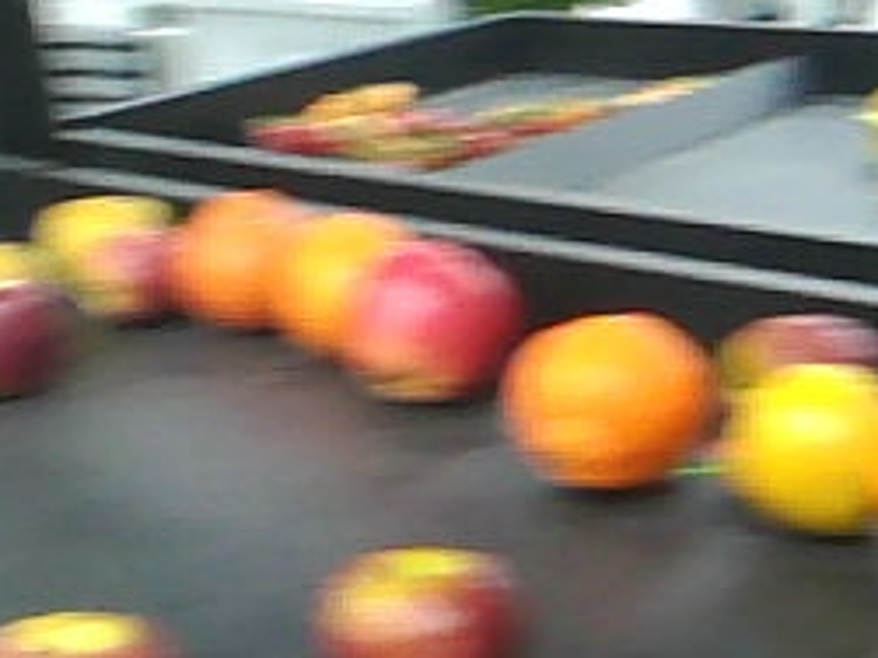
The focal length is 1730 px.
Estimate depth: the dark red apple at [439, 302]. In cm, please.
100 cm
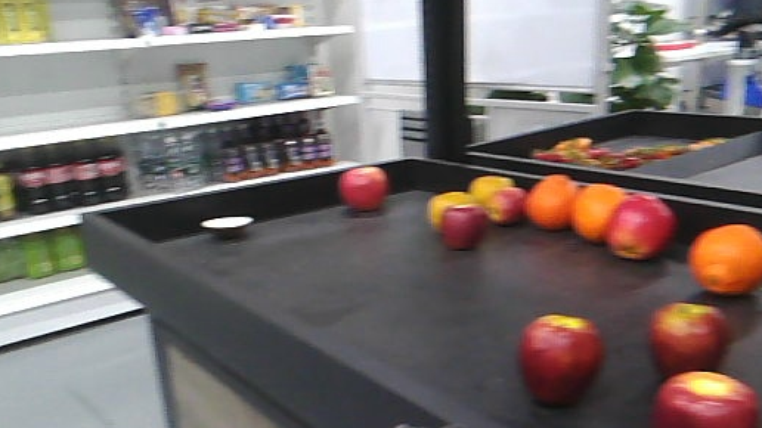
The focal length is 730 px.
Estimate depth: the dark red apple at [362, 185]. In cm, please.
144 cm
